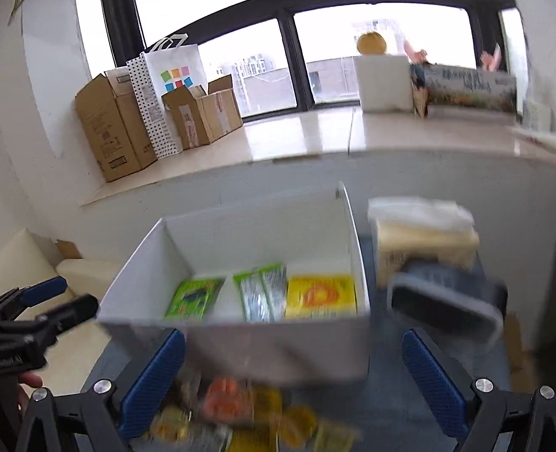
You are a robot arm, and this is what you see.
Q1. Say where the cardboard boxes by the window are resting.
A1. The cardboard boxes are on the window ledge.

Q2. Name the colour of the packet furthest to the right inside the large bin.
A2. The packet furthest to the right in the bin is yellow.

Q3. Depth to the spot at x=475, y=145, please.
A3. 36.9 cm

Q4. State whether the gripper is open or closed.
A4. Open.

